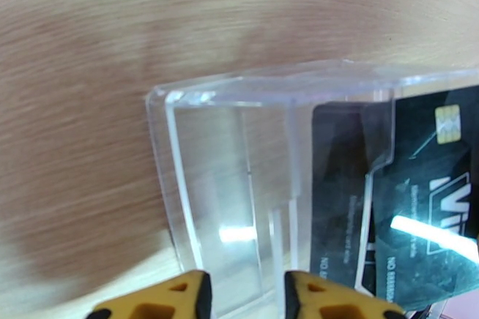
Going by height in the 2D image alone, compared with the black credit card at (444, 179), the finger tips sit lower.
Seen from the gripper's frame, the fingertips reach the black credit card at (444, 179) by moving 63 millimetres to the right, 34 millimetres up and 7 millimetres forward.
